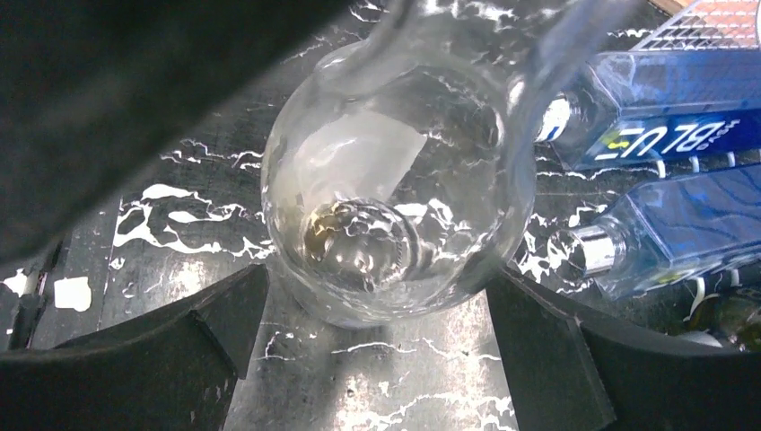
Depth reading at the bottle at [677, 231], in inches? around 9.1 in
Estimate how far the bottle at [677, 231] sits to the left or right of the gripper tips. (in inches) 7.1 in to the right
